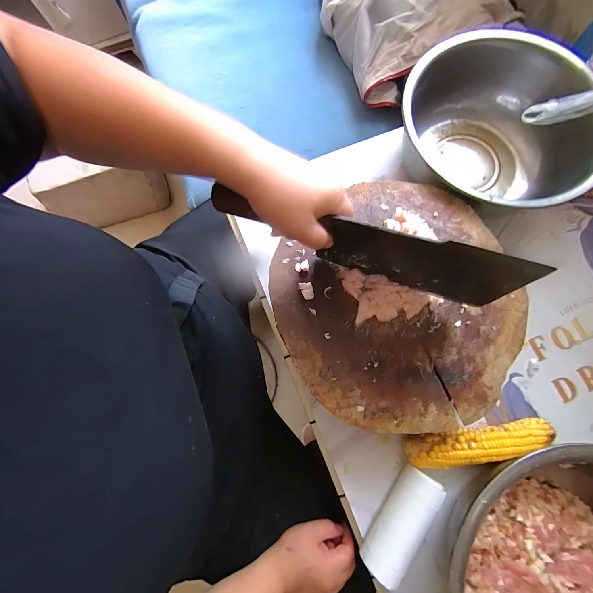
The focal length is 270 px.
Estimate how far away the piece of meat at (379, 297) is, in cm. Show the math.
Edges: (339, 270), (431, 300)
Physical span: about 11.4 cm
Span in pixels = sqrt((431 - 339)^2 + (300 - 270)^2) = 97 px
Depth = focal length * physical span / span in pixels = 270 * 11.4 / 97 = 31.7 cm
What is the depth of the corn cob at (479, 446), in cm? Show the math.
Edges: (405, 456), (556, 433)
Physical span: about 19.9 cm
Span in pixels = sqrt((556 - 405)^2 + (456 - 433)^2) = 153 px
Depth = focal length * physical span / span in pixels = 270 * 19.9 / 153 = 35.1 cm
